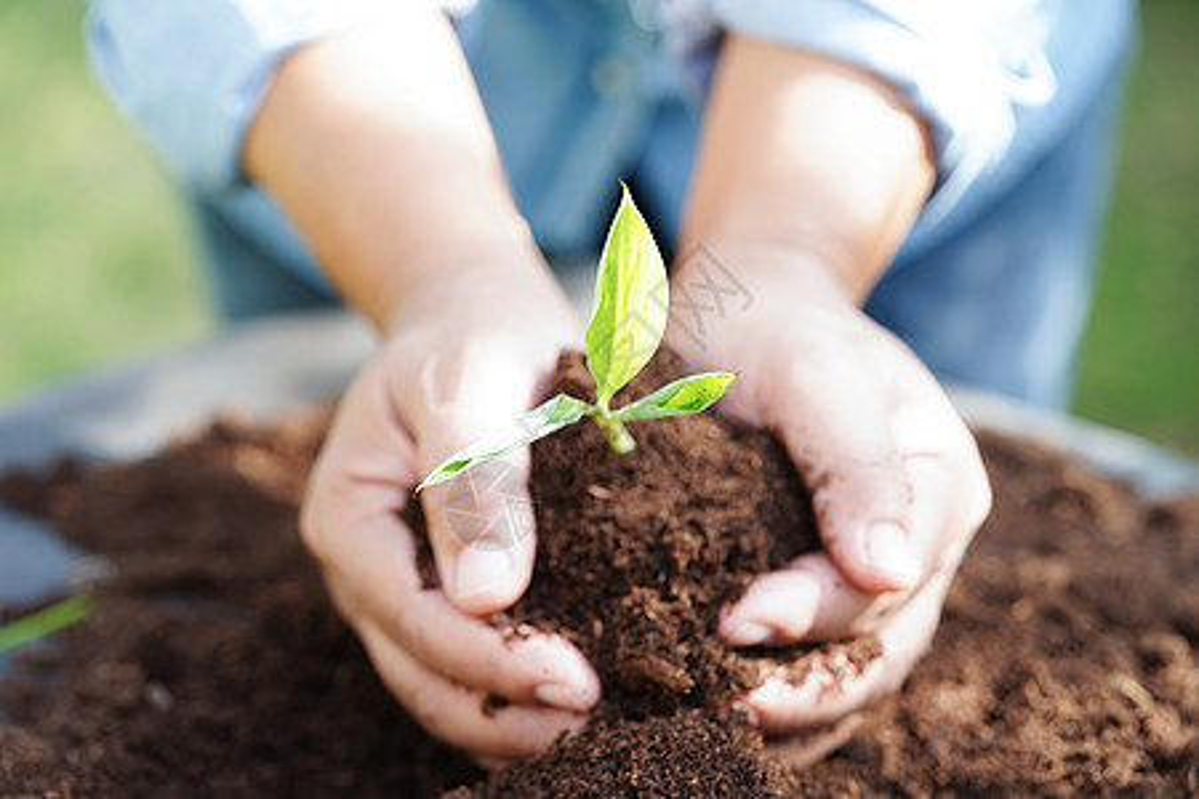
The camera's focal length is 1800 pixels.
(1) Estimate how far from the lens the green sprout is. A rough figure will do. Tell me briefly.
Solution: From the viewpoint of this photo, the green sprout is 439 mm away.
